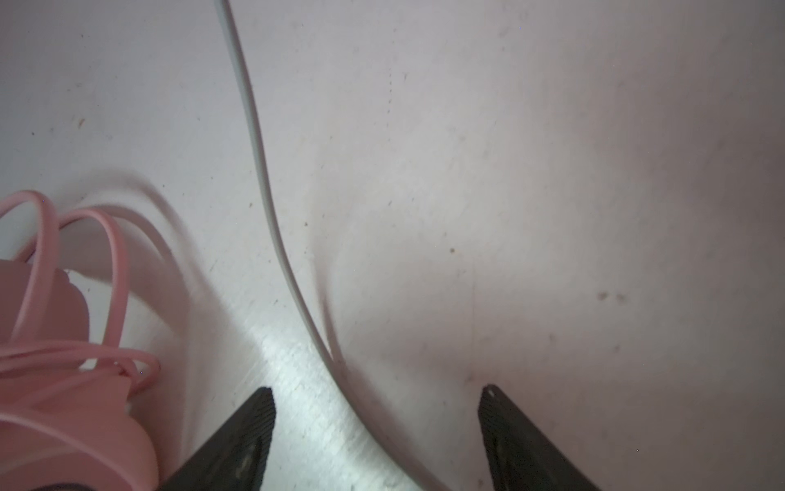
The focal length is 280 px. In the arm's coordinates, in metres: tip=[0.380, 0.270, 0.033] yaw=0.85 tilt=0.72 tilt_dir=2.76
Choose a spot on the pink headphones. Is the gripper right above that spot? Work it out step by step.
Pink headphones: at (72, 438)
Going straight down, the gripper lands at: (387, 385)
Error right in the picture ≈ -0.100 m
Error up in the picture ≈ -0.012 m
Picture right, in the arm's axes = (cos(yaw), sin(yaw)) = (cos(0.85), sin(0.85)) = (0.660, 0.751)
Picture up, in the arm's axes = (-sin(yaw), cos(yaw)) = (-0.751, 0.660)
Move = error right × picture right + error up × picture up = -0.100 × (0.660, 0.751) + (-0.012) × (-0.751, 0.660) = (-0.057, -0.083) m
New position = tip + move = (0.380, 0.270) + (-0.057, -0.083) = (0.323, 0.187) m
Length of the move = √((-0.057)² + (-0.083)²) = 0.101 m
Lined up (within 0.02 m)? 0.101 ≥ 0.02, so no
